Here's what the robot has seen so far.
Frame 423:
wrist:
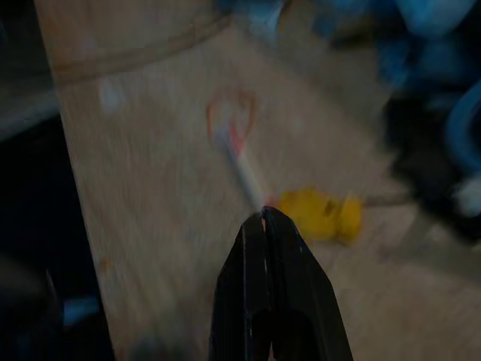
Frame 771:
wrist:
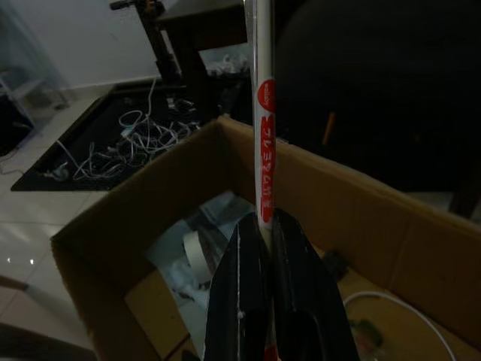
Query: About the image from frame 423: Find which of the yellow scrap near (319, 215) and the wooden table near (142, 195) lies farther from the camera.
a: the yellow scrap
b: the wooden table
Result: b
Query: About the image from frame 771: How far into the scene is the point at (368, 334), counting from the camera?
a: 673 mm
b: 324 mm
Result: b
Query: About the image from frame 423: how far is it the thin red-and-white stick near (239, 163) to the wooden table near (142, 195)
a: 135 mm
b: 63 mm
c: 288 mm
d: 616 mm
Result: b
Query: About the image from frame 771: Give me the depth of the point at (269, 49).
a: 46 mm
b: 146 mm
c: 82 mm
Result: c
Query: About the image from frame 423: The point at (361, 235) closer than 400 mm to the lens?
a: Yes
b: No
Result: a
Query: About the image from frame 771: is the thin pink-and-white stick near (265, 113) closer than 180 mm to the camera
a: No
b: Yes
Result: b
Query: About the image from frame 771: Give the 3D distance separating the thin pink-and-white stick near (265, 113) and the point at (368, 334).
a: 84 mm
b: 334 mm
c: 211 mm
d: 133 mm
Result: b
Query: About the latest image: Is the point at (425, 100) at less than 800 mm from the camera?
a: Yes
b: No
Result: a
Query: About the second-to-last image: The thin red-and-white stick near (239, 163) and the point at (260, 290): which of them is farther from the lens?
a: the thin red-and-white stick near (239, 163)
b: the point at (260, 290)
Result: a
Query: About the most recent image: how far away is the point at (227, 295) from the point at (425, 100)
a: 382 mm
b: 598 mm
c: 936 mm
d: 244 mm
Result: a
